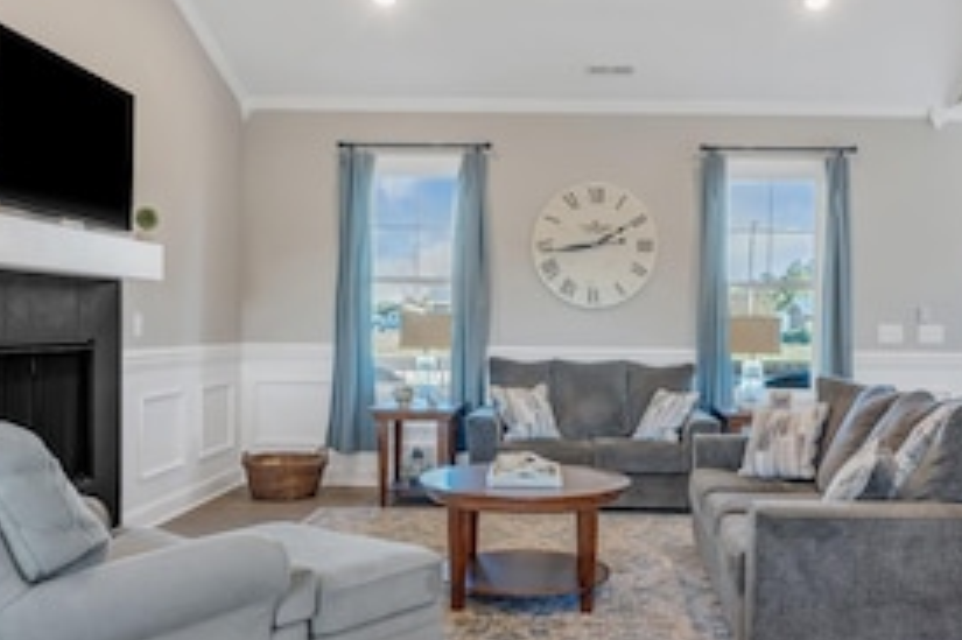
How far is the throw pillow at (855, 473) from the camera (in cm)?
331.2
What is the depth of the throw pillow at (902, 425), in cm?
366.6
